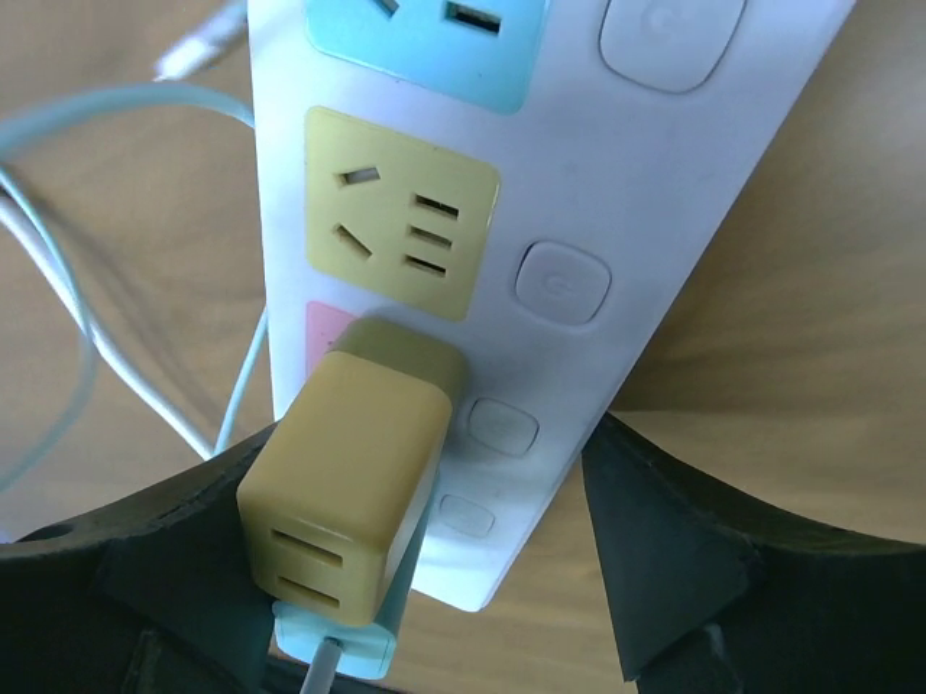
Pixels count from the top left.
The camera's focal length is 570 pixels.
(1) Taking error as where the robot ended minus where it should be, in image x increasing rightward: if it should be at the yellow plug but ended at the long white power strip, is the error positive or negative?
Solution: Positive
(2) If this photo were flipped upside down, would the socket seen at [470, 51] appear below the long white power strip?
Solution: Yes
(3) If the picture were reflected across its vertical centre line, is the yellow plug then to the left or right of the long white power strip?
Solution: Right
